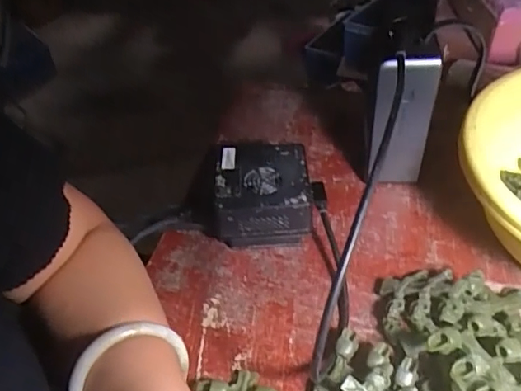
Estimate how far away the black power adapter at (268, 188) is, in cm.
43.2
